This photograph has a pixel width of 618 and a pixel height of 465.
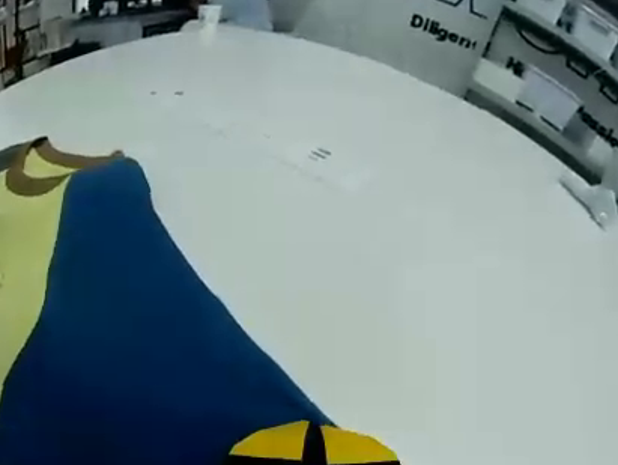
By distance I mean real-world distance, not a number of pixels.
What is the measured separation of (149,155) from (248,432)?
21.6cm

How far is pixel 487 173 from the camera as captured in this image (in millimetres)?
343

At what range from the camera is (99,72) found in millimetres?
401

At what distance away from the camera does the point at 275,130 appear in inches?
11.43

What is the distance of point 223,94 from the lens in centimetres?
34.7

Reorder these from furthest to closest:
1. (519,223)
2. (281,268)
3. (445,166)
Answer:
(445,166) > (519,223) > (281,268)

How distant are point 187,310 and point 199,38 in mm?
758

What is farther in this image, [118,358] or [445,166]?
[445,166]

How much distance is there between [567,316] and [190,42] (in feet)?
2.606

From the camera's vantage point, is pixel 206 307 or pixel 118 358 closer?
pixel 118 358

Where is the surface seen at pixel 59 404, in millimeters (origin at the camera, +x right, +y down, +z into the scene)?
(-103, 65, 85)

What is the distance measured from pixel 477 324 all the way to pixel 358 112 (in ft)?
0.964

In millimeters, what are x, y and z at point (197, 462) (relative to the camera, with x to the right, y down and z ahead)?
(-41, 81, 87)

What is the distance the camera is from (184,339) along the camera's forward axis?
4.88 inches

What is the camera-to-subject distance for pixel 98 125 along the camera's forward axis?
0.853 ft

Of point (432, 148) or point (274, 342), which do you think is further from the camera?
point (432, 148)

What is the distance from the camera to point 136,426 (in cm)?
9.1

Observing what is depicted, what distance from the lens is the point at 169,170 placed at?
0.217m

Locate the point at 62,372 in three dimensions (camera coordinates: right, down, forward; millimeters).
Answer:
(-106, 54, 95)

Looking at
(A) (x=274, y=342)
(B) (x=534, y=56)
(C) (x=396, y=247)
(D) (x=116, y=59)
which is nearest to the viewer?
(A) (x=274, y=342)

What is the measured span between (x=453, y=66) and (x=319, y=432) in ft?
8.063

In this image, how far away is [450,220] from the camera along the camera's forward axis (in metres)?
0.242
